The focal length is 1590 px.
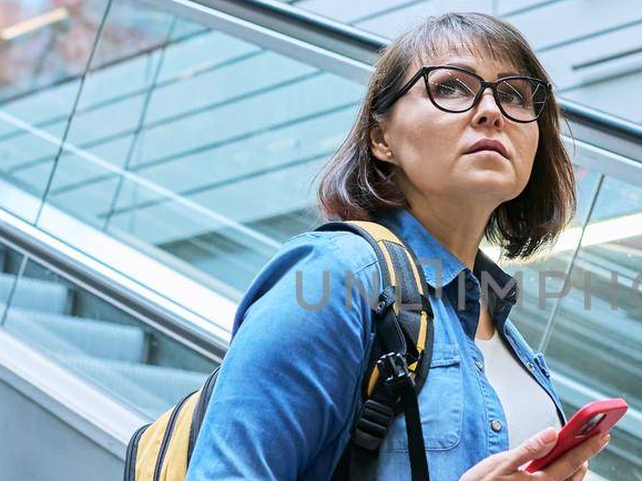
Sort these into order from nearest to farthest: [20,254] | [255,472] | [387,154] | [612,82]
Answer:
[255,472]
[387,154]
[20,254]
[612,82]

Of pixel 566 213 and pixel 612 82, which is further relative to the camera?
pixel 612 82

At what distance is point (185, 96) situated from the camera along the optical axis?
17.4 feet

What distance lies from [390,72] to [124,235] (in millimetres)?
3107

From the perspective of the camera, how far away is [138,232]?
463cm

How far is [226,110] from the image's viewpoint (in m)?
5.14

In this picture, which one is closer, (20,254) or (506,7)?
(20,254)

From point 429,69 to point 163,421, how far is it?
1.57 ft

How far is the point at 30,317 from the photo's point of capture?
3.67m

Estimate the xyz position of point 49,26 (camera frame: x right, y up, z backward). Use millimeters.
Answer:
(-1041, 832, -6413)

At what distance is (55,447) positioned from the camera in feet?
10.7

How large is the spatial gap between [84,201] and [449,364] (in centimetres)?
346

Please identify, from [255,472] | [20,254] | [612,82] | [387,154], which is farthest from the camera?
[612,82]

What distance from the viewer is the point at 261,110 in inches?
196

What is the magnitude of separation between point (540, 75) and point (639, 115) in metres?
5.76

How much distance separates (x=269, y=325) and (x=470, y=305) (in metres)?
0.27

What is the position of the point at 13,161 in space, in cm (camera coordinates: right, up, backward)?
(-93, 24, -505)

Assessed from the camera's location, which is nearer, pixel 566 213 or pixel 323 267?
pixel 323 267

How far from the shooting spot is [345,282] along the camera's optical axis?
1346mm

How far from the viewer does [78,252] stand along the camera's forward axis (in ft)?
12.4

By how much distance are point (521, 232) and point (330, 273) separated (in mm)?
448

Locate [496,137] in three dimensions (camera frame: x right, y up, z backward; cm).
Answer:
(17, 10, -151)

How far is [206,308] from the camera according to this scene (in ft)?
13.1
